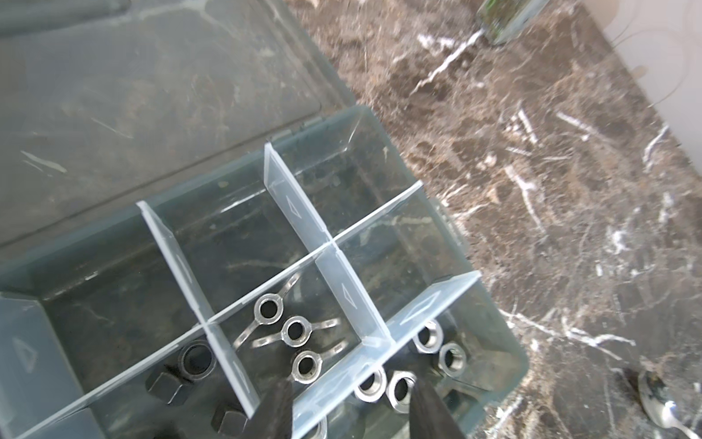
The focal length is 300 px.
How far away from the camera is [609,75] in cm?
39.3

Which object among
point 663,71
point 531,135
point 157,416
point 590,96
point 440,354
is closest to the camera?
point 157,416

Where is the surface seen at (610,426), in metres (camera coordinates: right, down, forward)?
(0.219, 0.162, 0.247)

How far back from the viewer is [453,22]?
0.337 meters

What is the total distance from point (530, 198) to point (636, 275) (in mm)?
139

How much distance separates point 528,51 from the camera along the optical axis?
1.183 feet

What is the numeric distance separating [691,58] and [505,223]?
16.06 inches

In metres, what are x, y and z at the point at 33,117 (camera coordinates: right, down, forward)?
(-0.204, -0.061, 0.193)

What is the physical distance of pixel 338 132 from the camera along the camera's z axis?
0.705 ft

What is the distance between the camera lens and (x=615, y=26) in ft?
1.525

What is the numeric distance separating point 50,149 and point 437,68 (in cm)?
32.0

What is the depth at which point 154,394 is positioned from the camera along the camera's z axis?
152 millimetres

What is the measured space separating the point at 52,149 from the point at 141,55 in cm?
8.7

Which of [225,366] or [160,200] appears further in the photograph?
[160,200]

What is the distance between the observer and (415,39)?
0.313m

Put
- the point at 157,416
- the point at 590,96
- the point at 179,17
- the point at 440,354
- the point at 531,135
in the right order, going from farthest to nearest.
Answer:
the point at 590,96 > the point at 531,135 > the point at 179,17 > the point at 440,354 > the point at 157,416

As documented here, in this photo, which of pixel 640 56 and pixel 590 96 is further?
pixel 640 56

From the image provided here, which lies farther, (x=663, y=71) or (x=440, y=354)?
(x=663, y=71)

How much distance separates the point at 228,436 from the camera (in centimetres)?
15.7

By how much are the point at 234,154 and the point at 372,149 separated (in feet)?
0.333

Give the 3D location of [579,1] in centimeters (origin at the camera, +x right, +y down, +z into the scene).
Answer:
(32.1, -28.6, 42.6)

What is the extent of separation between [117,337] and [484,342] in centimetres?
23.6

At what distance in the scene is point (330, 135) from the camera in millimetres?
213
